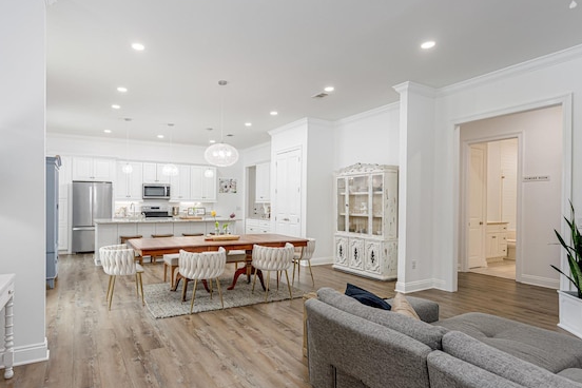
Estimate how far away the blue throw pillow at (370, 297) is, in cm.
208.0
